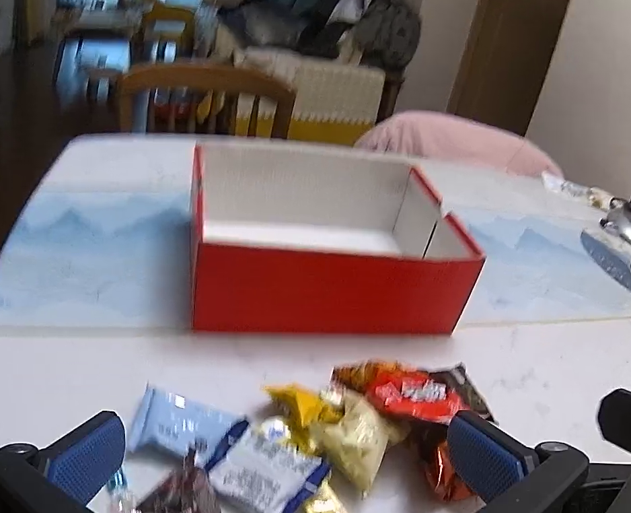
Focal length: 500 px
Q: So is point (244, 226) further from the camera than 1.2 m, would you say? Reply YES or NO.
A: NO
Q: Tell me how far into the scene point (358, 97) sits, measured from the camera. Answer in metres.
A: It's roughly 2.285 m from the lens.
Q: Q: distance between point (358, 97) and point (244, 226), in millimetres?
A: Straight line: 1820 mm.
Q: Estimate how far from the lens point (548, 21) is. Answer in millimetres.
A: Its depth is about 2411 mm.
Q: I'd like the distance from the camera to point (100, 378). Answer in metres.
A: Roughly 0.396 m from the viewpoint.
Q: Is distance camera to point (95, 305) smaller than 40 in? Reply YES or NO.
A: YES
